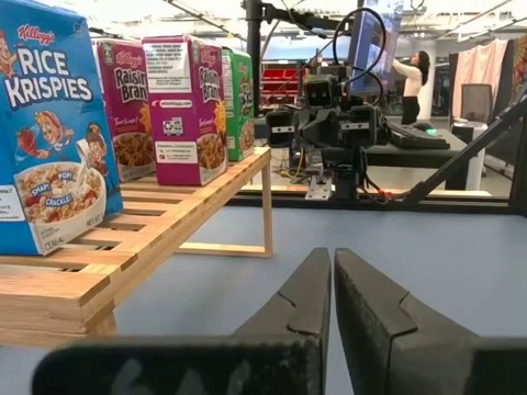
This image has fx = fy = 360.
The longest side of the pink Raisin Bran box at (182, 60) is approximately 5 in.
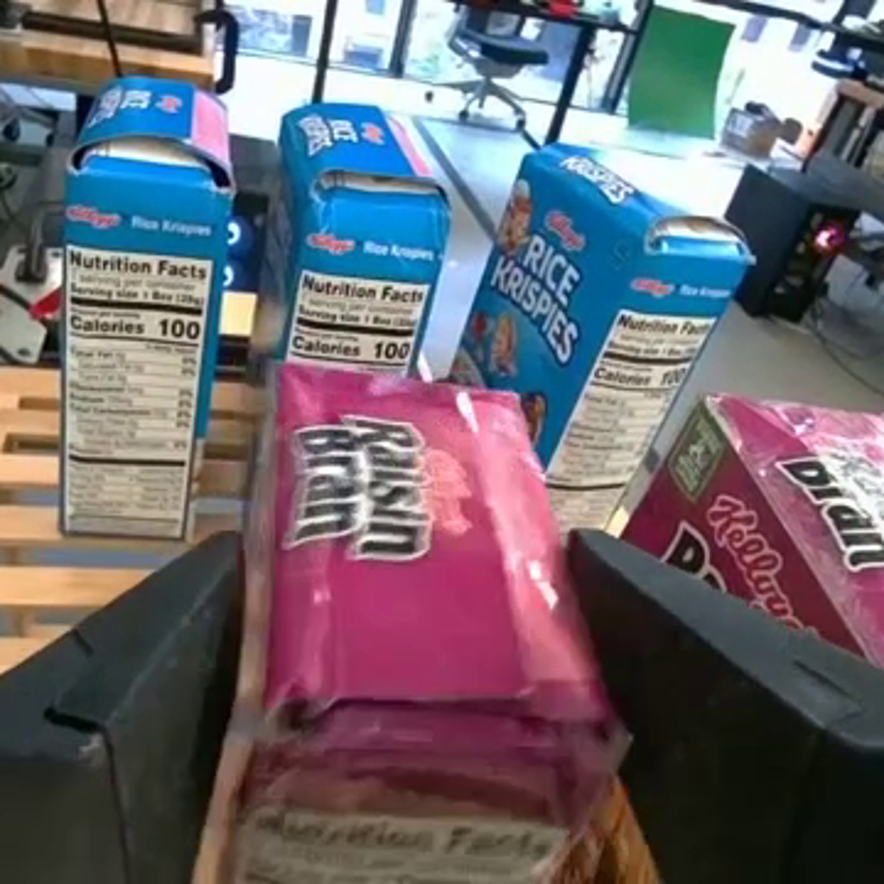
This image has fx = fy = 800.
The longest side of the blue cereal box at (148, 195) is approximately 5 in.
